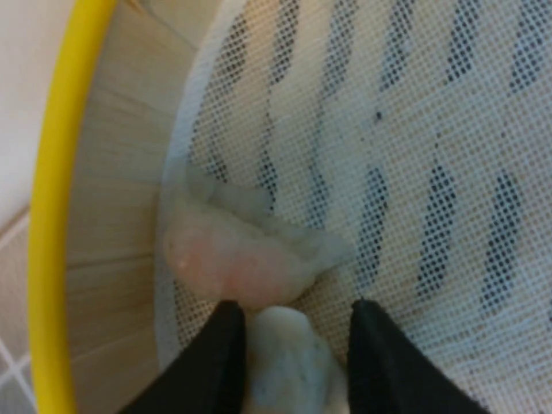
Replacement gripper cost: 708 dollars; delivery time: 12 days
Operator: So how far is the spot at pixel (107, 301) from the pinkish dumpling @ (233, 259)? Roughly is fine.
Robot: About 3 cm.
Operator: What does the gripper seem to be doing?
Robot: It seems to be picking up or putting down a small pale item.
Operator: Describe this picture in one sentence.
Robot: A close, blurry view shows dark gripper fingers around a whitish item, next to a pinkish dumpling-like item on a patterned cloth inside a yellow-rimmed container.
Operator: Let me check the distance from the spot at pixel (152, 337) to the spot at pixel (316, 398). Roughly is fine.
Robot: About 4 cm.
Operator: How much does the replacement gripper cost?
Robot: The replacement gripper costs 708 dollars.
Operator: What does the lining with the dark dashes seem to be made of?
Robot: Woven mesh fabric
